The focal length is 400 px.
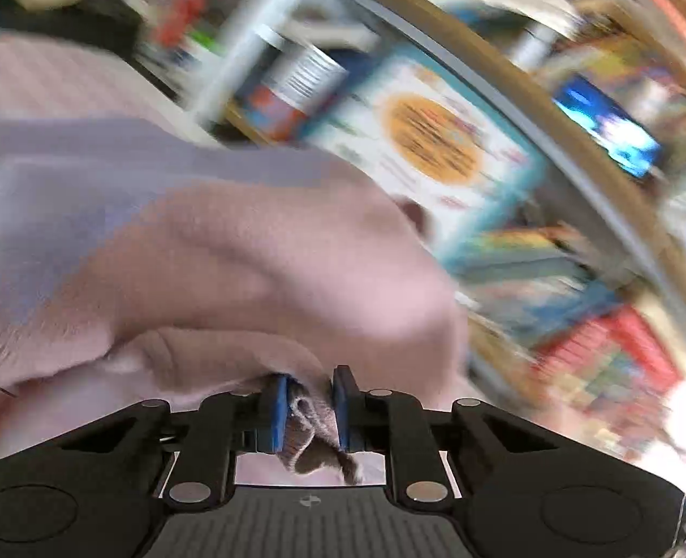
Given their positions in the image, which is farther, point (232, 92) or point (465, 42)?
point (232, 92)

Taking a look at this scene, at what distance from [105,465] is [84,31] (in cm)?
66.6

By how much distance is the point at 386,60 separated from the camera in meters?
0.483

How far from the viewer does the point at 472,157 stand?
47.6 cm

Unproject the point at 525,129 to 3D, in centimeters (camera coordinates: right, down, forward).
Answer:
(27.1, -21.6, 52.0)

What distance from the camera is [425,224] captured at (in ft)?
1.581

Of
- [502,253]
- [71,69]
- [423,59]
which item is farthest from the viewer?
[502,253]

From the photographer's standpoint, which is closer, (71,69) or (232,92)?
(71,69)

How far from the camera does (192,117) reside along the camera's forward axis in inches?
20.57

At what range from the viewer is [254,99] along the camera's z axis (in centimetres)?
55.1

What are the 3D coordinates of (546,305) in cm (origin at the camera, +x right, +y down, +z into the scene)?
(29.8, 3.8, 53.5)

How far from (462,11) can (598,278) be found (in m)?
0.433

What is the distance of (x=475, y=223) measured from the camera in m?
0.477

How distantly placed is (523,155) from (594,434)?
0.432 metres

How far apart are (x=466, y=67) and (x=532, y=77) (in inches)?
4.06

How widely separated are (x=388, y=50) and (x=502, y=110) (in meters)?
0.184

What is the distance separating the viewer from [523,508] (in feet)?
0.165

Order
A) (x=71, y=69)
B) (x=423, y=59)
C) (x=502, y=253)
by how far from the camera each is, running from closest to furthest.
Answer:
(x=71, y=69)
(x=423, y=59)
(x=502, y=253)

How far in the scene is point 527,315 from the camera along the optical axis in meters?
0.545

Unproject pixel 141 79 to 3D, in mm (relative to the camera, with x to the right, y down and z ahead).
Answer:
(-303, -309, 508)

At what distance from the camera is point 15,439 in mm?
102

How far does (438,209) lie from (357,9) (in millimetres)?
422

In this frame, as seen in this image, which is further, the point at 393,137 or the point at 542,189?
the point at 542,189
